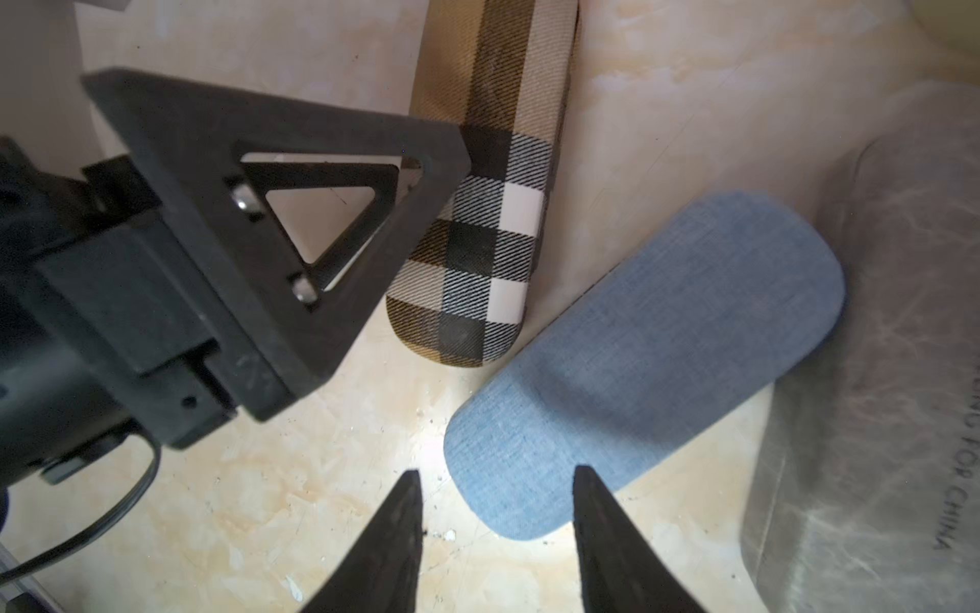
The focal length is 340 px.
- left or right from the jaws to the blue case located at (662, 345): Right.
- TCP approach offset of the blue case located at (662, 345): 1.4 inches.
